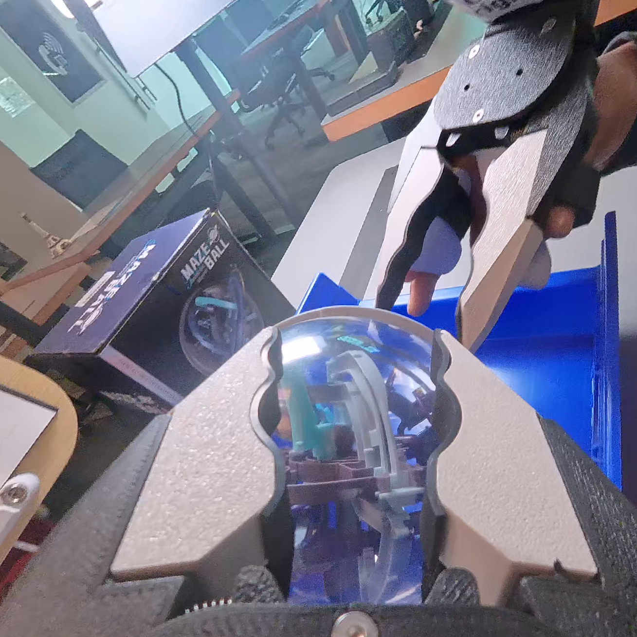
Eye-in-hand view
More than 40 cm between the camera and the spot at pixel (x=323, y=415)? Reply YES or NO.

NO

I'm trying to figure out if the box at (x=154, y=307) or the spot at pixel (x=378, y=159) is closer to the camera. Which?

The box at (x=154, y=307)

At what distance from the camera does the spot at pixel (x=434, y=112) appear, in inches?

Approx. 8.9 in

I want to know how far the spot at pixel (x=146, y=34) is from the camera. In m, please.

Approx. 0.560 m

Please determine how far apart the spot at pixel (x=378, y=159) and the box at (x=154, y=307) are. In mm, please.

Approx. 500 mm

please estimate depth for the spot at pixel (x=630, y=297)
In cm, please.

Approx. 27.7 cm

